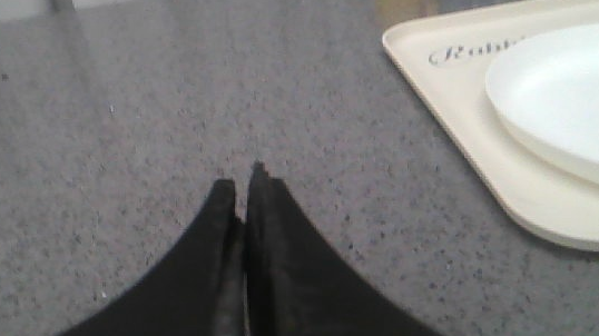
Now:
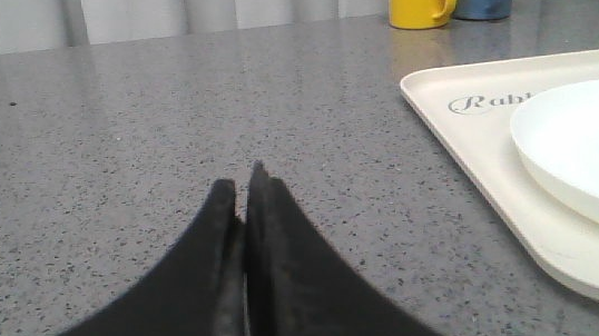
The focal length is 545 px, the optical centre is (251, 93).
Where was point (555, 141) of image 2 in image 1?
[528, 90]
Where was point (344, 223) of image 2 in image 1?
[330, 181]
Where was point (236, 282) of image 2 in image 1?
on the gripper
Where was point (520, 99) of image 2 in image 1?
[498, 48]
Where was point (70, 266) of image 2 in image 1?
[76, 236]
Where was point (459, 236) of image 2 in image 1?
[436, 188]
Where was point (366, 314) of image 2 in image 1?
on the gripper
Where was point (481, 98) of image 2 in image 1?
[460, 48]
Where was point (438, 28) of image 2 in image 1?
out of view
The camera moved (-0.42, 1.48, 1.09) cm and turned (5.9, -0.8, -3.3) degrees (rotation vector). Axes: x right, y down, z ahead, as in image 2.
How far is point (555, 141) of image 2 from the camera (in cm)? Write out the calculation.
Same point in image 1: (528, 90)
Lens distortion: small
With the camera's turn undone = (528, 90) rotated by (-5.9, 0.8, 3.3) degrees = (538, 163)
Disparity in y = 163 − 141 = 22 px
Pixels from centre = 163 − 93 = 70 px
Depth = (focal length × move down − pixels from centre × move ahead) / disparity = (545 × 1.48 − 70 × 1.09) / 22 = (806.6 − 76.3) / 22 = 730.3 / 22 = 33.2 cm
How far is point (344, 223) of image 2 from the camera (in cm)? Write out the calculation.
Same point in image 1: (330, 181)
Lens distortion: small
With the camera's turn undone = (330, 181) rotated by (-5.9, 0.8, 3.3) degrees = (333, 245)
Disparity in y = 245 − 223 = 22 px
Pixels from centre = 245 − 93 = 152 px
Depth = (focal length × move down − pixels from centre × move ahead) / disparity = (545 × 1.48 − 152 × 1.09) / 22 = (806.6 − 165.68) / 22 = 640.92 / 22 = 29.1 cm
